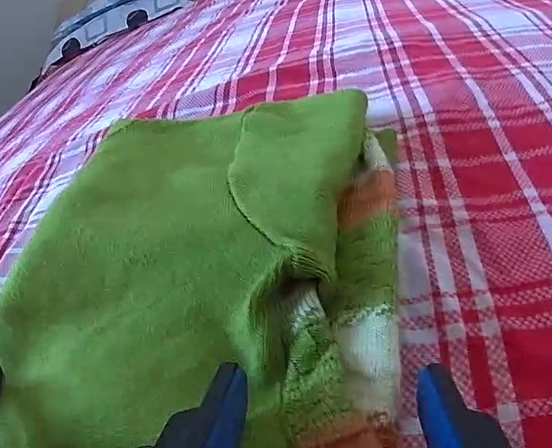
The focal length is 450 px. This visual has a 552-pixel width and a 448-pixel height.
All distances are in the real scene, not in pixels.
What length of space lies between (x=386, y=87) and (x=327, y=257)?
23.4cm

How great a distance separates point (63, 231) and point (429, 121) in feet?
0.789

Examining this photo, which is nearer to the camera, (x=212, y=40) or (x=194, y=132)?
(x=194, y=132)

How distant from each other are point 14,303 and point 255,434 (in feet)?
0.476

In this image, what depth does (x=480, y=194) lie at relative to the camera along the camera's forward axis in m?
0.216

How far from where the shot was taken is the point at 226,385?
0.335 ft

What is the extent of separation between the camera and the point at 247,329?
14.7 cm

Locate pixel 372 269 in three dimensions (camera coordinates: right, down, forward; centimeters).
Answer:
(3.7, 1.7, 16.5)

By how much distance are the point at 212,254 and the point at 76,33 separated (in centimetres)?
152.6

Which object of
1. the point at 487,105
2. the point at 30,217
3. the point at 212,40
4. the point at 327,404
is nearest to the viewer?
the point at 327,404

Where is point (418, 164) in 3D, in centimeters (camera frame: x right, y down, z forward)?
(8.4, -3.6, 25.4)

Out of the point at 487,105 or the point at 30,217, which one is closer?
the point at 487,105

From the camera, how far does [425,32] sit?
424mm

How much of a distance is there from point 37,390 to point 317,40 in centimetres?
47.4

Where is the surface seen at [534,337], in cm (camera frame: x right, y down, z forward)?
(9.7, 4.2, 14.4)

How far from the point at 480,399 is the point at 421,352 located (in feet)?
0.102

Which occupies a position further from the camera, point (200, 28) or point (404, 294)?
point (200, 28)

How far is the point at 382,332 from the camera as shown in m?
0.142

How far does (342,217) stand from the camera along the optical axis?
194mm

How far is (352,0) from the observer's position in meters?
0.628

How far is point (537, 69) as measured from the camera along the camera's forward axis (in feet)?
0.984

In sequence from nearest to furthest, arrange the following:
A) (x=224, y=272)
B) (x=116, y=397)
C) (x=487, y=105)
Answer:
1. (x=116, y=397)
2. (x=224, y=272)
3. (x=487, y=105)

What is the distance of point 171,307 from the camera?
16.7 centimetres
